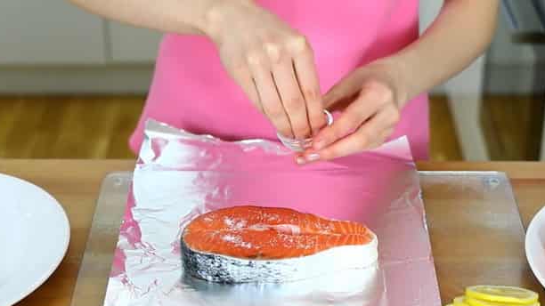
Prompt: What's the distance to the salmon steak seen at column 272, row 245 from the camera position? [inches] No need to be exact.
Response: Roughly 49 in.

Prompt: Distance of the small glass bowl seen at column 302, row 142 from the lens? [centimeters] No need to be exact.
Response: The small glass bowl seen at column 302, row 142 sits about 127 cm away.

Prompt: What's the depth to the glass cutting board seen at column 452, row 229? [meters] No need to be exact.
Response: Around 1.32 m.

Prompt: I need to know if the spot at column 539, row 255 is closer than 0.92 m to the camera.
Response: Nope.

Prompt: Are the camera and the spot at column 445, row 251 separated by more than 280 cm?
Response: Nope.

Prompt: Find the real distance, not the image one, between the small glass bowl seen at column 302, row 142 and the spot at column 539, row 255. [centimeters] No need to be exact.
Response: Roughly 22 cm in a straight line.

